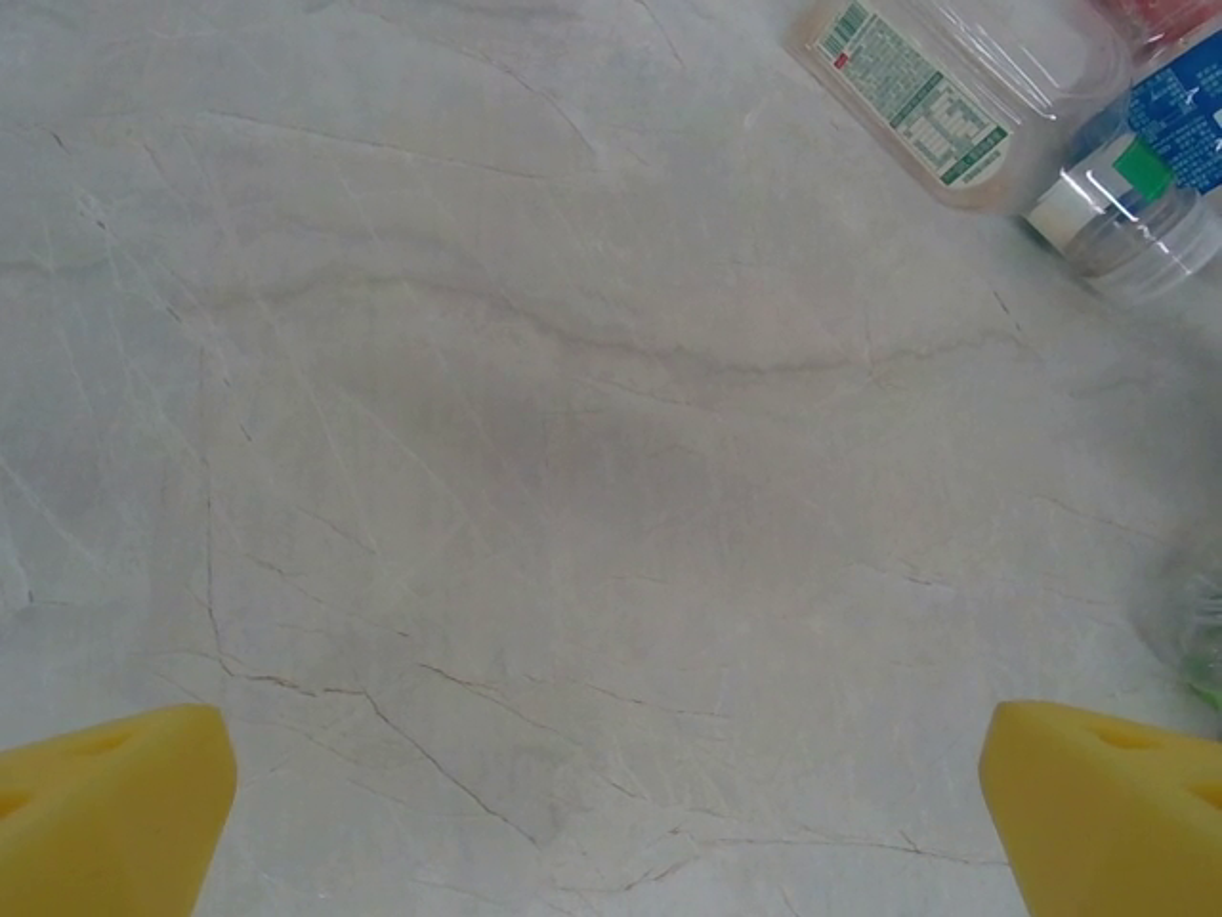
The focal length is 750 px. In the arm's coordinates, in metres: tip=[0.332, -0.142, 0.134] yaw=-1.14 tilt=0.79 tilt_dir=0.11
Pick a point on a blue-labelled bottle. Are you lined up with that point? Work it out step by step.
Blue-labelled bottle: at (1148, 170)
Going straight down, the gripper lands at: (476, 711)
Gap right in the image ≈ 0.208 m
Gap up in the image ≈ 0.167 m
Image right, in the arm's axes = (cos(yaw), sin(yaw)) = (cos(-1.14), sin(-1.14)) = (0.418, -0.909)
Image up, in the arm's axes = (-sin(yaw), cos(yaw)) = (0.909, 0.418)
Move = gap right · image right + gap up · image up = 0.208 · (0.418, -0.909) + 0.167 · (0.909, 0.418) = (0.239, -0.119) m
New position = tip + move = (0.332, -0.142) + (0.239, -0.119) = (0.571, -0.261) m
Distance to move = √(0.239² + (-0.119)²) = 0.267 m
Lined up (within 0.02 m)? 0.267 ≥ 0.02, so no
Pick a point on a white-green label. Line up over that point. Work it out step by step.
White-green label: at (927, 86)
Going straight down, the gripper lands at: (476, 711)
Gap right in the image ≈ 0.136 m
Gap up in the image ≈ 0.196 m
Image right, in the arm's axes = (cos(yaw), sin(yaw)) = (cos(-1.14), sin(-1.14)) = (0.418, -0.909)
Image up, in the arm's axes = (-sin(yaw), cos(yaw)) = (0.909, 0.418)
Move = gap right · image right + gap up · image up = 0.136 · (0.418, -0.909) + 0.196 · (0.909, 0.418) = (0.235, -0.042) m
New position = tip + move = (0.332, -0.142) + (0.235, -0.042) = (0.567, -0.184) m
Distance to move = √(0.235² + (-0.042)²) = 0.239 m
Lined up before moving (within 0.02 m)? 0.239 ≥ 0.02, so no
